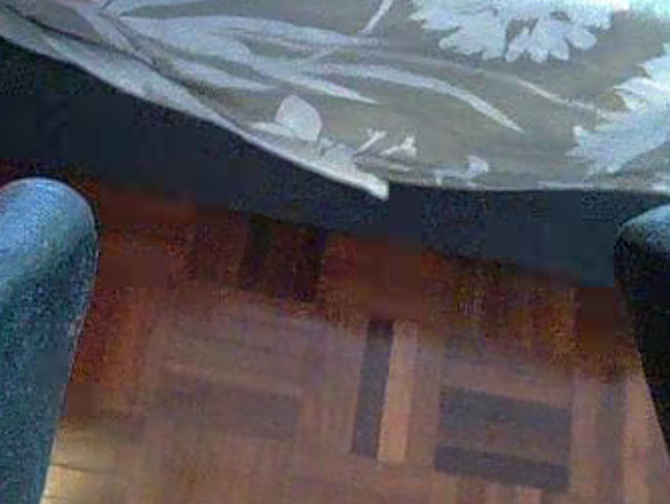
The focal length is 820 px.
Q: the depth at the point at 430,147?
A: about 51.7 centimetres
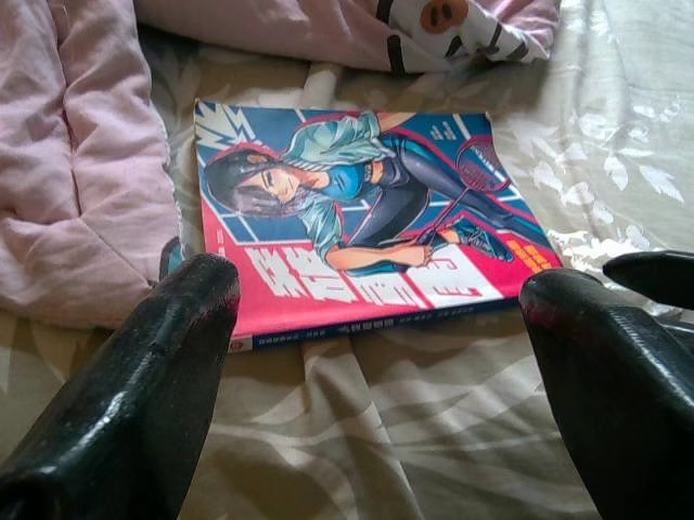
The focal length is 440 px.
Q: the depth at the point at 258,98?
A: about 28.8 centimetres
